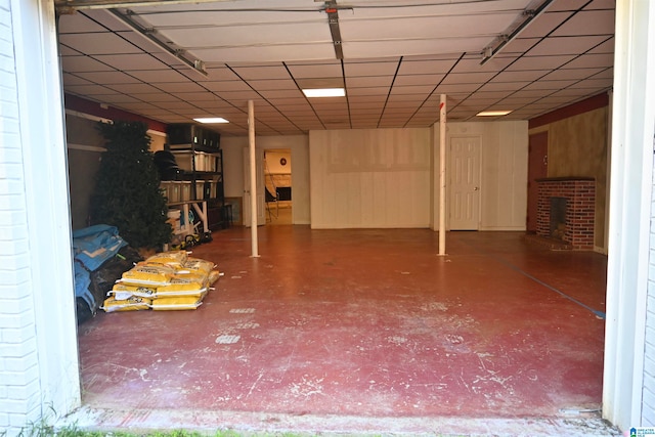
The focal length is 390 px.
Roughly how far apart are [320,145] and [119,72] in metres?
6.16

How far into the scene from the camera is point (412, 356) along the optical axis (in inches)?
110

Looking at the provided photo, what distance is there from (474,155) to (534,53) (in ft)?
17.4

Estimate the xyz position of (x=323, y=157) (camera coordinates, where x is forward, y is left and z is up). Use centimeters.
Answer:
(1059, 10, 166)

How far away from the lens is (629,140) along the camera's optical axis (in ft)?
5.92

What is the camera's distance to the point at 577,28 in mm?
3693

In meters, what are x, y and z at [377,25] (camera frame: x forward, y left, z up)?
(3.39, -0.43, 1.68)

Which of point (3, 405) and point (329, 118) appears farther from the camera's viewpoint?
point (329, 118)

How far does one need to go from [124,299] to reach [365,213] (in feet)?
24.6

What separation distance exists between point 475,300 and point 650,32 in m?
2.93

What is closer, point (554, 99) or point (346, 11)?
point (346, 11)

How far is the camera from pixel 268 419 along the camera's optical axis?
2064mm

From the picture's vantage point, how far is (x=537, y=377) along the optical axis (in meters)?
2.48

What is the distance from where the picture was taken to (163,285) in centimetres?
398

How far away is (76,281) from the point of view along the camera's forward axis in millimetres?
3746

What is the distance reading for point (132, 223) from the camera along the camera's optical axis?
5.96 meters

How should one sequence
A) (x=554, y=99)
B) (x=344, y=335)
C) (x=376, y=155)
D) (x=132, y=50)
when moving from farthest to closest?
(x=376, y=155), (x=554, y=99), (x=132, y=50), (x=344, y=335)

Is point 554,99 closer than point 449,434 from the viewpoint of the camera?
No

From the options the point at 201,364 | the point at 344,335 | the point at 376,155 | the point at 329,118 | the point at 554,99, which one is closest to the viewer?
the point at 201,364

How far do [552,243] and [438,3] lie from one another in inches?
227

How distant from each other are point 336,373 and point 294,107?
18.9 ft

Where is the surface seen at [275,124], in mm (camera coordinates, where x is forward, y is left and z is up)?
(9312, 1232, 2245)

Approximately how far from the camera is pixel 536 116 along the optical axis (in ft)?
28.8
